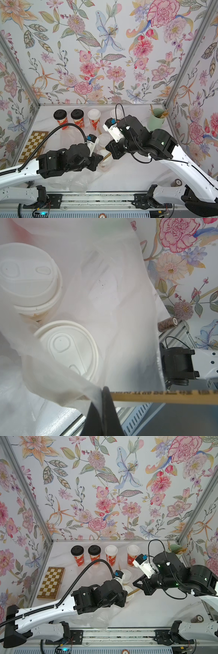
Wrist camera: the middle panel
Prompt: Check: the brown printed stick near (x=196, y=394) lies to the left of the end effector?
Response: nope

